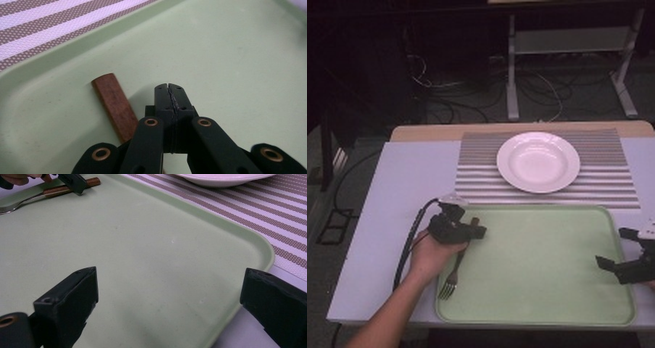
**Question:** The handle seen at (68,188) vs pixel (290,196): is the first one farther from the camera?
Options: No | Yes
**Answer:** Yes

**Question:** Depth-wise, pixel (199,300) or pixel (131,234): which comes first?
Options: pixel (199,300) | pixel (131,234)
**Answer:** pixel (199,300)

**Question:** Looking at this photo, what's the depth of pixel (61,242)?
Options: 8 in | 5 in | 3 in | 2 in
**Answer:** 8 in

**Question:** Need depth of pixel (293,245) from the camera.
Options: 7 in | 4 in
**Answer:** 7 in

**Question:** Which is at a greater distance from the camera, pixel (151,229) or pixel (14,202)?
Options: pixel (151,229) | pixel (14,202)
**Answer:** pixel (14,202)

